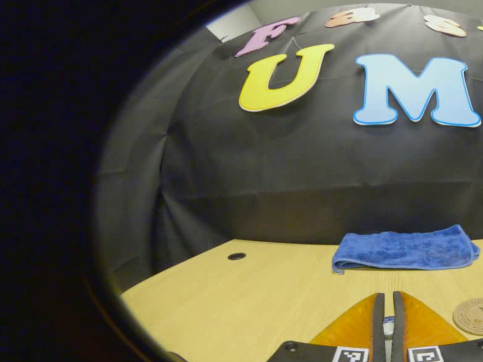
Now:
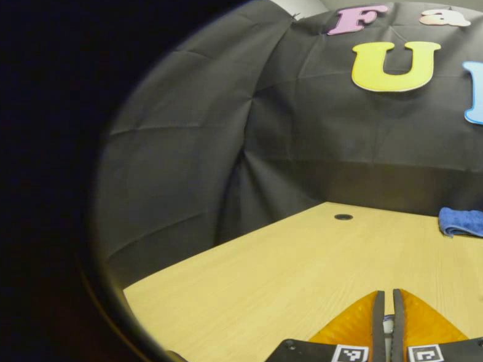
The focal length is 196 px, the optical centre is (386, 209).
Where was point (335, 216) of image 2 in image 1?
[229, 256]
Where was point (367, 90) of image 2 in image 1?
[250, 111]
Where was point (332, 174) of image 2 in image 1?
[229, 209]
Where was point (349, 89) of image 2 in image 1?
[235, 114]
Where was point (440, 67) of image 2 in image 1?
[331, 69]
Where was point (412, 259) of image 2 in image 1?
[271, 311]
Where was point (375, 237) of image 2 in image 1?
[251, 281]
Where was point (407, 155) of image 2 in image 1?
[293, 177]
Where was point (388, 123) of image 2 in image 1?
[271, 144]
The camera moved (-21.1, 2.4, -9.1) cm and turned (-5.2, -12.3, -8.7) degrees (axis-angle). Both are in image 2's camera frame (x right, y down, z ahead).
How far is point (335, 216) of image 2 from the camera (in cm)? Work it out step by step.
In image 1: (229, 256)
Lens distortion: too large to triangulate
Estimated depth ≈ 63.4 cm
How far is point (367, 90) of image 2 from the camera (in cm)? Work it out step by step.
In image 1: (250, 111)
Lens distortion: too large to triangulate
Estimated depth ≈ 59.8 cm
